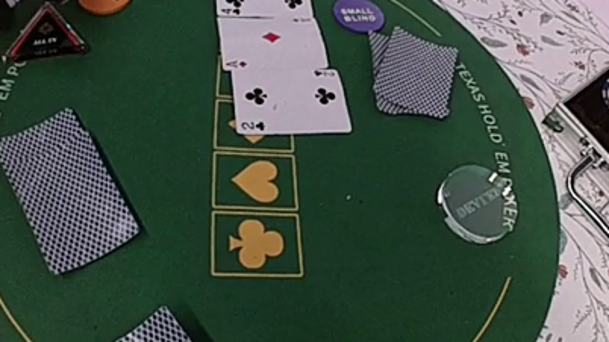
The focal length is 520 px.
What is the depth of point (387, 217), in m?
0.34
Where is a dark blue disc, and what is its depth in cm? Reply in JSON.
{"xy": [356, 14], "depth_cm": 45.6}
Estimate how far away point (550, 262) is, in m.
0.35
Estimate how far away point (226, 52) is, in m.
0.39
